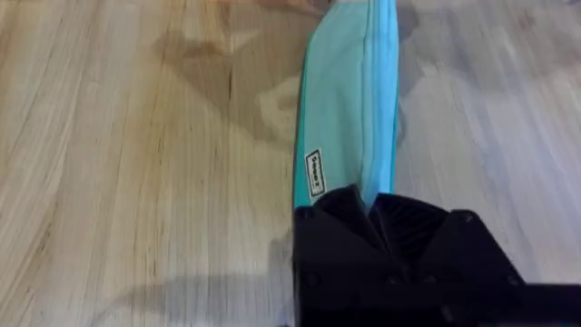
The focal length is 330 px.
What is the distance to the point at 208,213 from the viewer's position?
0.271m

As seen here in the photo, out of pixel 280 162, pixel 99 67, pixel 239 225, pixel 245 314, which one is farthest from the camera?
pixel 99 67

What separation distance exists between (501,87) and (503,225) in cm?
14.2

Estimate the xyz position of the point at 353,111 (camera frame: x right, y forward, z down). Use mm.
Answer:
(41, 207, -35)

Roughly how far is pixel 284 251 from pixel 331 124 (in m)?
0.109

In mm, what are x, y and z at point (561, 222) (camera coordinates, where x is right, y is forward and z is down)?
(235, 284, 47)

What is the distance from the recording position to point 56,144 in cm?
28.6

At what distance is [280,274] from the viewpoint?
0.257 meters

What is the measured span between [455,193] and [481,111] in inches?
3.67

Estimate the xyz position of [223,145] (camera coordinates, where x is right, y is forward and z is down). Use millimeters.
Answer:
(-57, 293, -19)

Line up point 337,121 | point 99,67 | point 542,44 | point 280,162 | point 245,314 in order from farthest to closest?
point 542,44
point 99,67
point 280,162
point 245,314
point 337,121

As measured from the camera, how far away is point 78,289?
24.7cm

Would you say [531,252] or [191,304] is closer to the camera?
[191,304]

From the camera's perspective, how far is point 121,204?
0.886 feet

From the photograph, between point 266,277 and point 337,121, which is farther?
point 266,277

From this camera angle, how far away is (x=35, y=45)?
0.321 metres

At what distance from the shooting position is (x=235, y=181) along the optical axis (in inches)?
11.10

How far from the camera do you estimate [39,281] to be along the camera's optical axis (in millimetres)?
248

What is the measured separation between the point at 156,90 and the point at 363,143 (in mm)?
210

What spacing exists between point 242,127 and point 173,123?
62 millimetres

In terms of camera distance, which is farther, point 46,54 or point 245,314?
point 46,54

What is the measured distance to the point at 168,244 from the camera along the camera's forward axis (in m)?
0.261

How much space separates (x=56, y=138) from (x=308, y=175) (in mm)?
225
